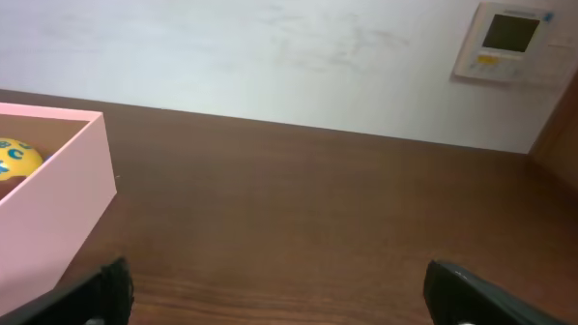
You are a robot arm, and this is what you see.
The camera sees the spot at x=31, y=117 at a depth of 30.7 cm.
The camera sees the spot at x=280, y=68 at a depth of 57.2 cm.
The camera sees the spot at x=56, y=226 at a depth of 24.9 cm.
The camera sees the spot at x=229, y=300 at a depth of 27.1 cm.
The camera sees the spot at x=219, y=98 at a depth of 59.9 cm.
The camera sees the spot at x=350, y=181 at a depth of 46.8 cm.
